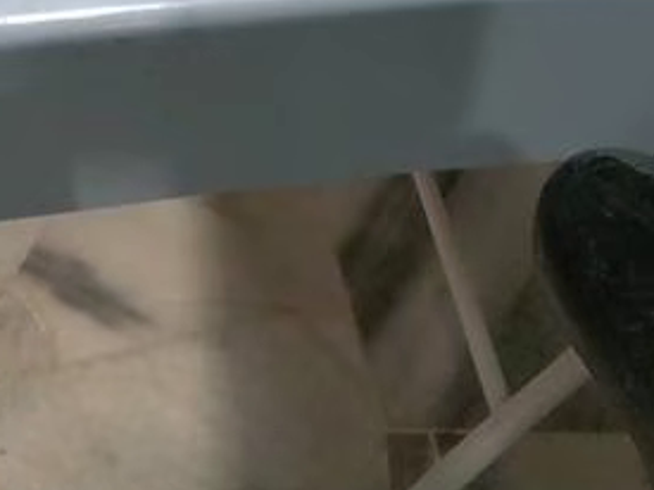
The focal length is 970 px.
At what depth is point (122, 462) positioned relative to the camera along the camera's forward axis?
35.25 inches

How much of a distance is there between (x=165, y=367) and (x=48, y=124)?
817 millimetres

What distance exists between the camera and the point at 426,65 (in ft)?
0.53

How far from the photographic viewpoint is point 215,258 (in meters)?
1.03

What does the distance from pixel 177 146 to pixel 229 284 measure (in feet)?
2.81

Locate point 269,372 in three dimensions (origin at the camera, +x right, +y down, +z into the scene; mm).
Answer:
(-57, 123, 958)

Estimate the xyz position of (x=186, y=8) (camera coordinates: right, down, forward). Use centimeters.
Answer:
(-2.2, -3.7, 14.8)

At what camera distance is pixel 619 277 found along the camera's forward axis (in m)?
0.09

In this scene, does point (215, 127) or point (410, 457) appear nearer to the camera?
point (215, 127)

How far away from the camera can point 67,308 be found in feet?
3.25

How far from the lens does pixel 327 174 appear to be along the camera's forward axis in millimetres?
177

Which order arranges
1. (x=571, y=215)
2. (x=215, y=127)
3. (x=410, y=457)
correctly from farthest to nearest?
(x=410, y=457) → (x=215, y=127) → (x=571, y=215)

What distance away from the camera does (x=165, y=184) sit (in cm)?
17.2

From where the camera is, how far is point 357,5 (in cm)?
15.1

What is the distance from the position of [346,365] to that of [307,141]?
2.648ft

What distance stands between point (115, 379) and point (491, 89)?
827mm

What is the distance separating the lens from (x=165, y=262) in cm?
103.0

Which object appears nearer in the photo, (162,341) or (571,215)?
(571,215)

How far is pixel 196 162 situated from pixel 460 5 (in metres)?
0.05

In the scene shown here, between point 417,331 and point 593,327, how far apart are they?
0.90m

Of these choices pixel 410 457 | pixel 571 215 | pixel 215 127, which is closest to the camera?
pixel 571 215

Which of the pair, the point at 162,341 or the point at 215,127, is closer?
the point at 215,127

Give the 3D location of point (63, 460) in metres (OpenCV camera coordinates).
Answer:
(-0.245, 0.200, 0.894)
